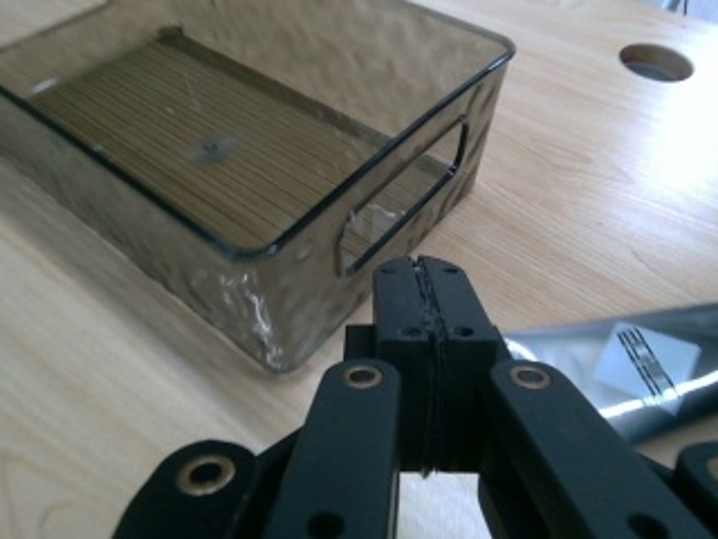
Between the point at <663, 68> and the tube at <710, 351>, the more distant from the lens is the point at <663, 68>.
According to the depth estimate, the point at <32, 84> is 301 millimeters from the camera.
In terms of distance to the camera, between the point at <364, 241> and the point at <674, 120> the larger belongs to the point at <674, 120>.
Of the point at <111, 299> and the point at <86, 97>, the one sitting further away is the point at <86, 97>.
